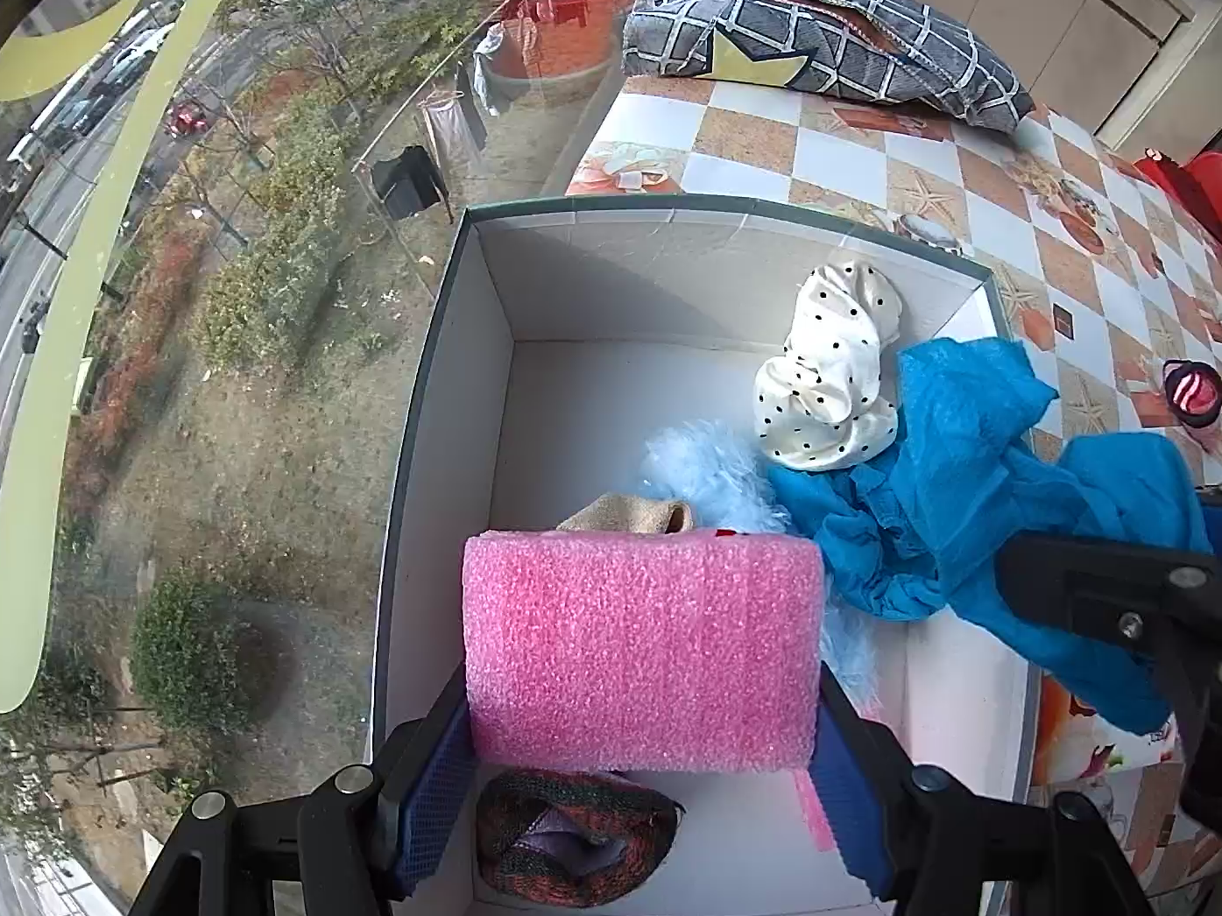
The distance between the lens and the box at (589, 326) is 9.5 inches.
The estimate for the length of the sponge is 2.6 inches.
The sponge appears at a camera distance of 3.8 inches.
